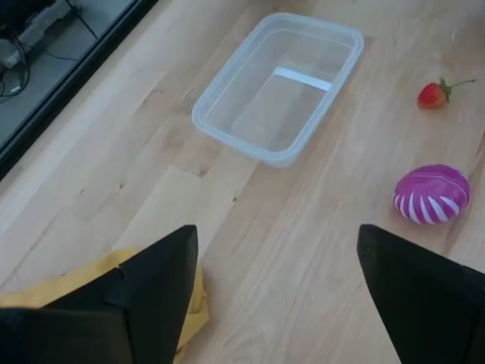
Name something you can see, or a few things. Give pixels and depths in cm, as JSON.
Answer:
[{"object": "green stem", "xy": [445, 89], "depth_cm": 31.7}]

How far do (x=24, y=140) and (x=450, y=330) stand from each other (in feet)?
1.673

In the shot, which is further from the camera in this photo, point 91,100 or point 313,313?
point 91,100

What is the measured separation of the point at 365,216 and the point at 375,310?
0.081 meters

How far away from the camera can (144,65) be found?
1.527ft

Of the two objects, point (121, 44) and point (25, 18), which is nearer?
point (121, 44)

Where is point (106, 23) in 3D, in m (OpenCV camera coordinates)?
(-0.852, -0.999, 2.067)

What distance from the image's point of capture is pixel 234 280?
0.299 m

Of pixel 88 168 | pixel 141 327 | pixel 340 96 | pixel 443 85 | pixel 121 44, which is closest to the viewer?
pixel 141 327

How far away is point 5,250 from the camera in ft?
1.236

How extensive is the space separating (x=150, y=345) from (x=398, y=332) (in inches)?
2.43

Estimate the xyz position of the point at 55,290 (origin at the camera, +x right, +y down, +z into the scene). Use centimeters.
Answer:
(-16.4, 9.6, 29.0)

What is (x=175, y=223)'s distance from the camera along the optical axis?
1.116 ft

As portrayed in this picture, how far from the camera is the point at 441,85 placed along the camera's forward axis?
319mm

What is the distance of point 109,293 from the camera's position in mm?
63

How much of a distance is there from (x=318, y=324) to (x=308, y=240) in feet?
0.235

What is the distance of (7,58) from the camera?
2.018 meters

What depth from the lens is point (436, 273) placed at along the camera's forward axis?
0.227ft
